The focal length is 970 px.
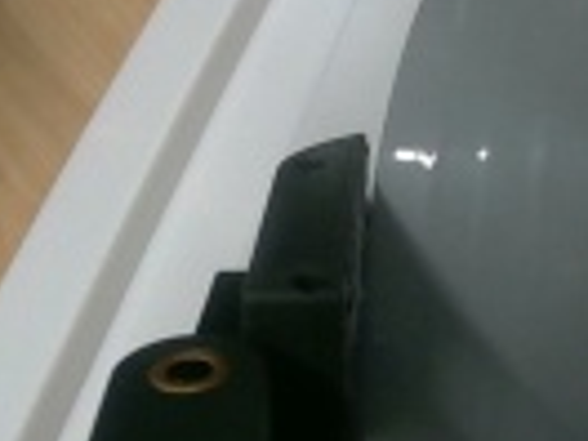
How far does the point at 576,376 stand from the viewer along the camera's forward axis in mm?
86

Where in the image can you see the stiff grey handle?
(532, 158)

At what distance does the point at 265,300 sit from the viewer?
0.077 meters

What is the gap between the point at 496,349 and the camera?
0.090m

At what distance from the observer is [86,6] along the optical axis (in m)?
0.387

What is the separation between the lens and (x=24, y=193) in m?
0.348

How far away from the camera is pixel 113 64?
0.368 m

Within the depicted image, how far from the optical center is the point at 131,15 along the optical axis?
378 mm

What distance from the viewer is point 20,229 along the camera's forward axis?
13.41 inches
